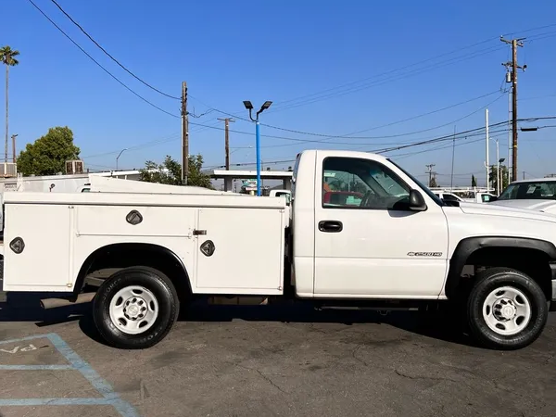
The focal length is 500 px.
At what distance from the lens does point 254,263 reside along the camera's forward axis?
16.7 ft

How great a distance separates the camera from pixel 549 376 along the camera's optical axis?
4.61 meters

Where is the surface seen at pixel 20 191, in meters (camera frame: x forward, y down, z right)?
(5.09, -0.17, -2.61)

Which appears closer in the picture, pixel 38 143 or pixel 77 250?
pixel 77 250

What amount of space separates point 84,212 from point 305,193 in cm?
221

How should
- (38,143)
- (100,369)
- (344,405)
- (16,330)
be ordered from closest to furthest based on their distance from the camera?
(344,405), (100,369), (16,330), (38,143)

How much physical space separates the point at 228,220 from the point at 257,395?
169 cm

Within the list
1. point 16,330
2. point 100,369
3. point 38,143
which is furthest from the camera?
point 38,143

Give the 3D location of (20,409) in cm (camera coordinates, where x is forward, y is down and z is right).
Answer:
(386, 153, -196)

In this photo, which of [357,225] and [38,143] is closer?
[357,225]

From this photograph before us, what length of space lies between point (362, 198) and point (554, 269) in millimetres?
2080

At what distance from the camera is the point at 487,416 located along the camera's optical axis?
12.5 feet

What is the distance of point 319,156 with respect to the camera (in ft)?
17.4

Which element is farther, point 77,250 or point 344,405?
point 77,250

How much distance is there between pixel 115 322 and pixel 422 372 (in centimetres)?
306

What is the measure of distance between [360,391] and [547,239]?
8.37 ft

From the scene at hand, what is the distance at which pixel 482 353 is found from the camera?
5.21 metres

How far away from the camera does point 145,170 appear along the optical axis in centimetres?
3303

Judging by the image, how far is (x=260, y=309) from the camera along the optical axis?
7.13 metres

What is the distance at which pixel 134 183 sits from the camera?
18.5 feet

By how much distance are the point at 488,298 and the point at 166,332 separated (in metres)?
3.35

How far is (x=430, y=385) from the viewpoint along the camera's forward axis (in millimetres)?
4385

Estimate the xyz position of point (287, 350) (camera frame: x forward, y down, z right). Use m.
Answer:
(5.25, 1.48, 0.10)
